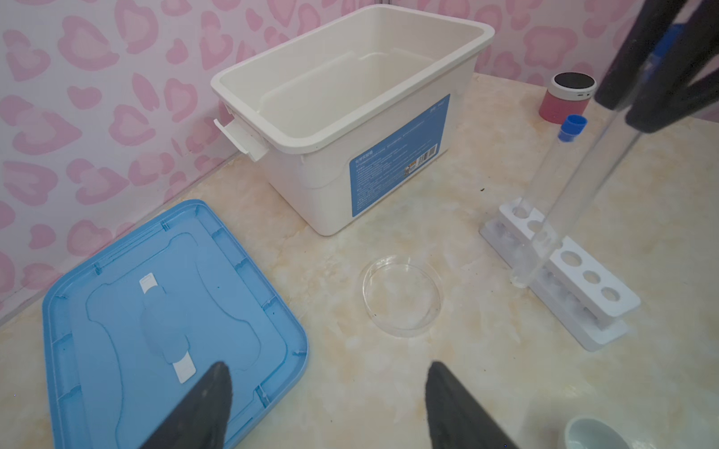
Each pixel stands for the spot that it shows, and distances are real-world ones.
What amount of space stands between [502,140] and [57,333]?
0.703 meters

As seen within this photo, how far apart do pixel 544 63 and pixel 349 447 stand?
2.406 feet

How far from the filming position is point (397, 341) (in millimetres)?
337

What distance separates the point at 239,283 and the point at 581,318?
0.379 m

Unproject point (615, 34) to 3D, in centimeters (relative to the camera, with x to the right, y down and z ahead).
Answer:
(44.5, -31.3, 56.7)

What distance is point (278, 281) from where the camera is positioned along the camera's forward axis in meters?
0.387

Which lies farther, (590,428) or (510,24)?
(510,24)

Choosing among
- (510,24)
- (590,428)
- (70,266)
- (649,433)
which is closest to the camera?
(590,428)

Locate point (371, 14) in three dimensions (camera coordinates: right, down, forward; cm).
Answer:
(1.9, -33.8, 50.2)

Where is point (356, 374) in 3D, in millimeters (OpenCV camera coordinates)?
(-6, 143, 318)

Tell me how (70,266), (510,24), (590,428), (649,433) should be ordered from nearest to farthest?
(590,428) → (649,433) → (70,266) → (510,24)

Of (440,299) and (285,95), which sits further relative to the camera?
(285,95)

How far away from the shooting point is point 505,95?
0.614m

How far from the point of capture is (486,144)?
20.78 inches

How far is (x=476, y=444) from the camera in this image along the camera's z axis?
0.069 meters

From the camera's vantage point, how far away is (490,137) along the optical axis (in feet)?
1.765

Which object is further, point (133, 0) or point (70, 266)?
point (70, 266)

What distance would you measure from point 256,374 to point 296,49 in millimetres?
423

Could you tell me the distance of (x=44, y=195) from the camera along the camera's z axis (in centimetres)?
37.3

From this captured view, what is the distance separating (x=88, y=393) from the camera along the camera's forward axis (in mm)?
306

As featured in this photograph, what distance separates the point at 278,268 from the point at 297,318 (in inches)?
3.35

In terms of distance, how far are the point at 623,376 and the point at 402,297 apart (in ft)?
0.672

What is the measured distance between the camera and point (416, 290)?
14.67 inches
